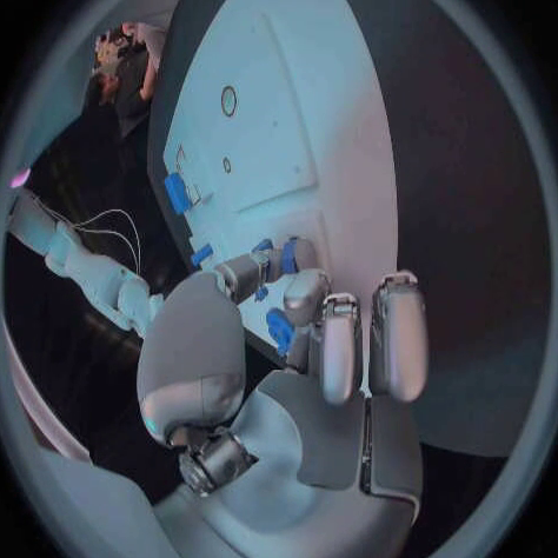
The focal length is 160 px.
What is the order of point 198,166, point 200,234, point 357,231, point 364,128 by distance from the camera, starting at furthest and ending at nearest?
1. point 200,234
2. point 198,166
3. point 357,231
4. point 364,128

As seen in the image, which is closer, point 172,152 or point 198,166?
point 198,166

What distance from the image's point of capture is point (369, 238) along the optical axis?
0.10 m

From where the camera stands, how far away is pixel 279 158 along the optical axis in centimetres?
10.2

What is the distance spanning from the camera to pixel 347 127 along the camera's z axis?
0.07 meters

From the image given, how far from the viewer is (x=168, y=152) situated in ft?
0.78

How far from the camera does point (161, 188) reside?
0.41 meters

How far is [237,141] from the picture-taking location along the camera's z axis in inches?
4.63

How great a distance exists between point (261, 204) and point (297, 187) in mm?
49

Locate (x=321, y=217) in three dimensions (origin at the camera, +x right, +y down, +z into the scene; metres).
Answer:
(0.031, -0.036, 0.110)

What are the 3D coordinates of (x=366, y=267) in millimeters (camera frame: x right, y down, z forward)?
(64, -7, 106)

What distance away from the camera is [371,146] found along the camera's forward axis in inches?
2.71

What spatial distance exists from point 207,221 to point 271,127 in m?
0.19

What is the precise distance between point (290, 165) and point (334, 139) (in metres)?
0.03

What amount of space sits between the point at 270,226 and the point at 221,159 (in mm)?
79

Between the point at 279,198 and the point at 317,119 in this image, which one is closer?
the point at 317,119

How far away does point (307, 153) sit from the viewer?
90mm
